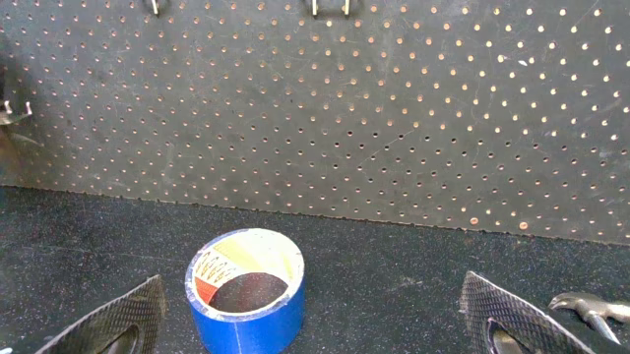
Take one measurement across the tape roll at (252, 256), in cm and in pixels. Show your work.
Real size ≈ 8.2 cm
Opposite edges: (186, 292), (303, 290)
Size in pixels = √((303 − 186)² + (292 − 290)²) = 117 px
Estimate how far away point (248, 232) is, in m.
0.274
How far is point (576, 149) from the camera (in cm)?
30.7
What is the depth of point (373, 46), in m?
0.295
